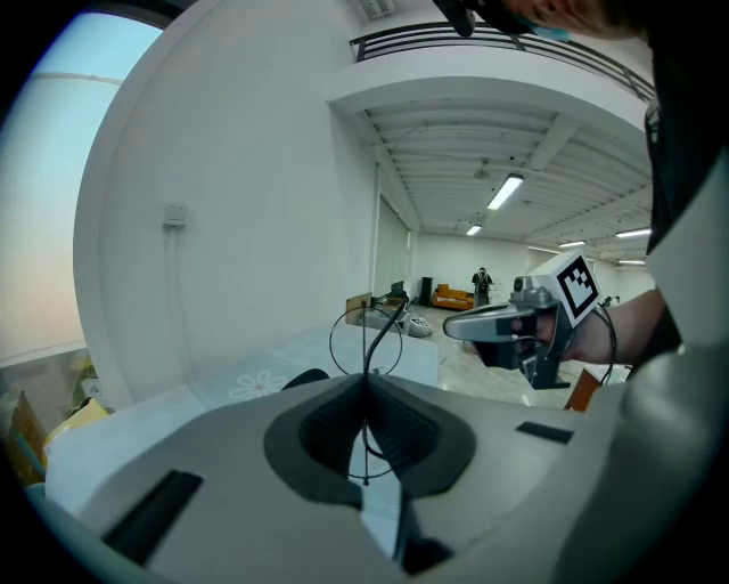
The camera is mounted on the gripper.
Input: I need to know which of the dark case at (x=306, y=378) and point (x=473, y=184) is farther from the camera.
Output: Point (x=473, y=184) is further.
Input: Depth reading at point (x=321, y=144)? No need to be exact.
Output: Roughly 1.0 meters.
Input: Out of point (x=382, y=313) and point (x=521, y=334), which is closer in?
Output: Point (x=521, y=334), it seems.
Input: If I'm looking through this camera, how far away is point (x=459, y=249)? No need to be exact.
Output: Looks like 4.9 meters.
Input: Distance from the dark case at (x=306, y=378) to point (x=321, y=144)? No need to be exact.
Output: Somewhere around 1.5 meters.
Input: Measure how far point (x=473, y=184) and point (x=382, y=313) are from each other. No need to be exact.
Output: approx 2.6 meters
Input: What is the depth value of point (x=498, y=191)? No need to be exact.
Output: Maybe 1.9 meters.
